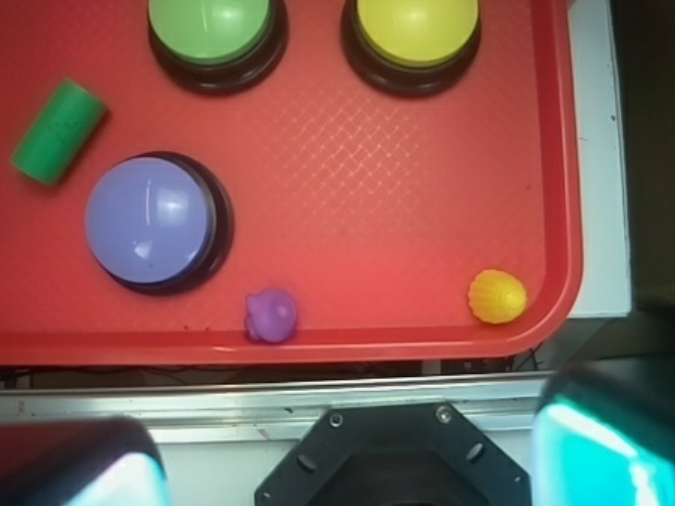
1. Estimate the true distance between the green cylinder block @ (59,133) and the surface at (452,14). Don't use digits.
Two hundred forty-two millimetres.
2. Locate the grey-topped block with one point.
No grey-topped block in view.
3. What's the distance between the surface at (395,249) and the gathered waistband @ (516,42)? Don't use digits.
Not visible.
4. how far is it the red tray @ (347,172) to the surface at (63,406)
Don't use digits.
Two hundred thirty-one millimetres.
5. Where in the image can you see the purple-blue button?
(156,222)
